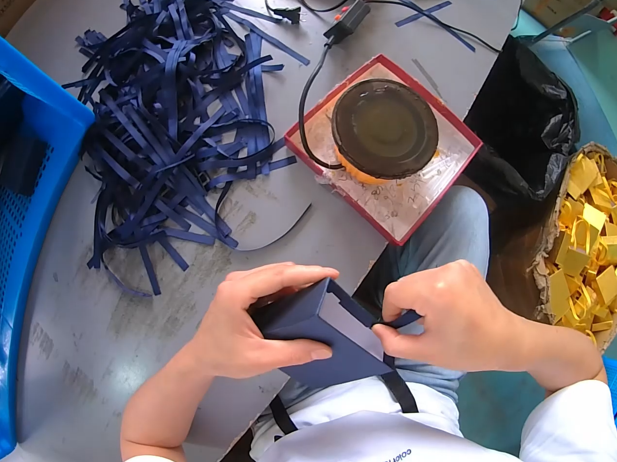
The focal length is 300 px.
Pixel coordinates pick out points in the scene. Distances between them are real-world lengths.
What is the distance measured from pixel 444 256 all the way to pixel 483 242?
7.5 cm

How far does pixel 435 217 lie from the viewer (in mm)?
458

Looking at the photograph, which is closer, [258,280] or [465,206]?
[258,280]

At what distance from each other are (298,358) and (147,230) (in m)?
0.257

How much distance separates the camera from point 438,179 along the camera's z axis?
1.196 feet

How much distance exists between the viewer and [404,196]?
364 mm

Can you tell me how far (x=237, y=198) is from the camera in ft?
1.181

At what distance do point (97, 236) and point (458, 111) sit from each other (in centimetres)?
54.5

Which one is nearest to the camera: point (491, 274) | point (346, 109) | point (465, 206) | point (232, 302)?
point (232, 302)

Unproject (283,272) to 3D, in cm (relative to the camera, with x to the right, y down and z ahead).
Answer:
(-1.7, 2.8, 20.4)

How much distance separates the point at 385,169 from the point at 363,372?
192 millimetres

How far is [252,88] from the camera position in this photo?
0.368m

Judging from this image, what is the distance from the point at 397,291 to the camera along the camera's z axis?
0.204 metres

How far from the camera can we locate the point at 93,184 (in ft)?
1.148

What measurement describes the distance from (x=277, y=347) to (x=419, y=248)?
349mm

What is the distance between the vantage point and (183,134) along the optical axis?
14.31 inches

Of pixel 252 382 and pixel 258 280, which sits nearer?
pixel 258 280

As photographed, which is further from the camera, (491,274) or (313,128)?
(491,274)

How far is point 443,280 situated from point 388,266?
392mm

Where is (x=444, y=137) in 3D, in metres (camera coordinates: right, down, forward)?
(0.188, -0.131, 0.375)

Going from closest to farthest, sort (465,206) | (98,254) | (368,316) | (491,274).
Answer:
1. (368,316)
2. (98,254)
3. (465,206)
4. (491,274)

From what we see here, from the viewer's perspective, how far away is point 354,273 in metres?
0.357

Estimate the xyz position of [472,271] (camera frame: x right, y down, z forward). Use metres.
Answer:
(0.121, 0.030, 0.199)
